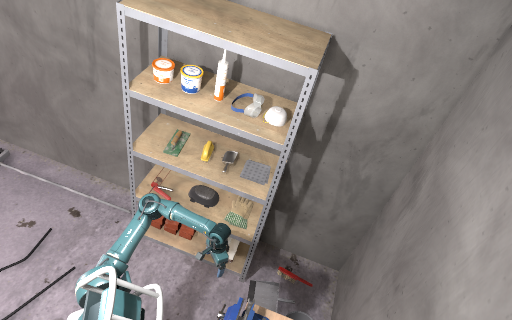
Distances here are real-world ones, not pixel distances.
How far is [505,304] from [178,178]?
6.711ft

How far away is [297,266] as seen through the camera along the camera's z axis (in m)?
2.860

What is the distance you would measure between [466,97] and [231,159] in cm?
127.5

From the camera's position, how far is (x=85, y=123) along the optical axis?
2.709m

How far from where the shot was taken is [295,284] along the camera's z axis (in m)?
2.746

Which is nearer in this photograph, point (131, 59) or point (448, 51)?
point (448, 51)

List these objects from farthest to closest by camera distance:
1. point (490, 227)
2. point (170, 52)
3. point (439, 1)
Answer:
point (170, 52) → point (439, 1) → point (490, 227)

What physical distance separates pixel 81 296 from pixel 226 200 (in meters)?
1.403

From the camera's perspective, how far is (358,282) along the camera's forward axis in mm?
2276

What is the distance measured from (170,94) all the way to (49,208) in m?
1.662

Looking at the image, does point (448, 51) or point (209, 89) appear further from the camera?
point (209, 89)

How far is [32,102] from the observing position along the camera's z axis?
2744 mm

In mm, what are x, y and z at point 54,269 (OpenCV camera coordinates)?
(-1383, 751, 2480)

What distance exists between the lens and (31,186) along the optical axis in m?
2.915

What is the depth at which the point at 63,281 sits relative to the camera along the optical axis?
2.435 metres

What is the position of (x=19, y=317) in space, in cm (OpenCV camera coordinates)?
(-146.0, 97.2, 223.2)

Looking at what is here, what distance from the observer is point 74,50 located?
90.32 inches

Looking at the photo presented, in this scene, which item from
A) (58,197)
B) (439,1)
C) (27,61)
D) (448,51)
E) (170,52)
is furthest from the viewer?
(58,197)

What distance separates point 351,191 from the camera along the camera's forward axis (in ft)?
7.638

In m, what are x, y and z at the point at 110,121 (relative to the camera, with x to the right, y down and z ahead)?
(-1.051, -0.278, 2.611)

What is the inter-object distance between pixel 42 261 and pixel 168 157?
1261 mm

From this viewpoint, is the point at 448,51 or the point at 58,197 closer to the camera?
the point at 448,51

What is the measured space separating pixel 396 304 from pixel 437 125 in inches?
36.03
